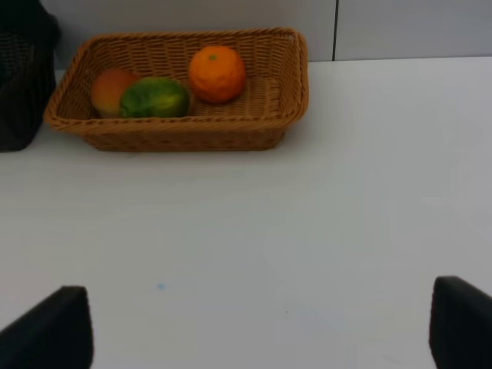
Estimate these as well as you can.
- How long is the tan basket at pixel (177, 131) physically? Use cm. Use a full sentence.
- At full length, the tan basket at pixel (177, 131) measures close to 28.8 centimeters.
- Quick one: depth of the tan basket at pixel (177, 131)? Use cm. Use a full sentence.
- The range from the camera to the tan basket at pixel (177, 131) is 49.7 centimeters.
